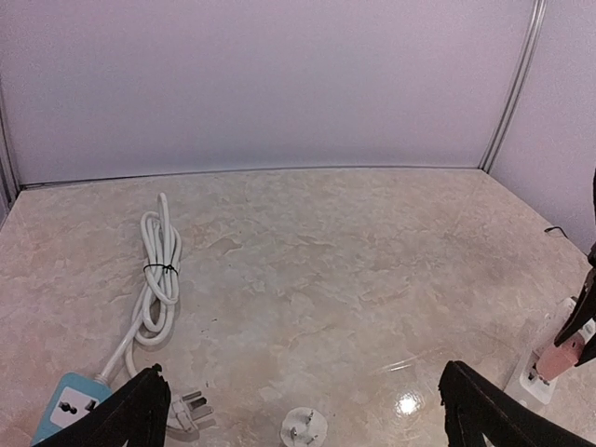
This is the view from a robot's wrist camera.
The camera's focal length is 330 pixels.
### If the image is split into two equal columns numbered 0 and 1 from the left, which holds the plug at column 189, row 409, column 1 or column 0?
Column 0

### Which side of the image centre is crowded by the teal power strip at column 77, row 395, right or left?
Left

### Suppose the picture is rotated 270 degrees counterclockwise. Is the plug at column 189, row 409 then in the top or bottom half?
Top

